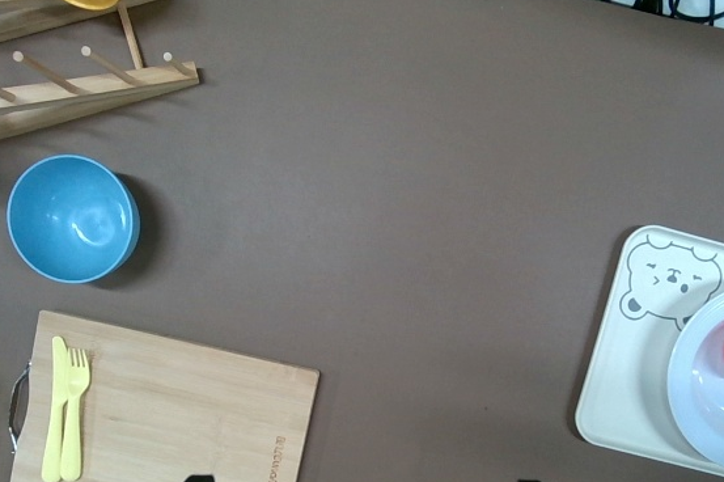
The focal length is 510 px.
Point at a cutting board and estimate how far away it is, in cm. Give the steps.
Location: (174, 409)
Endpoints: (26, 407), (299, 467)
Apparent size = √((299 - 26)² + (467 - 407)²) = 280 px
True size ≈ 32.8 cm
Depth = focal length × true size / apparent size = 510 × 32.8 / 280 = 59.7 cm
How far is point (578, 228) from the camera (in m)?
0.59
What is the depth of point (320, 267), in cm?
59.3
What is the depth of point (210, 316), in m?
0.59
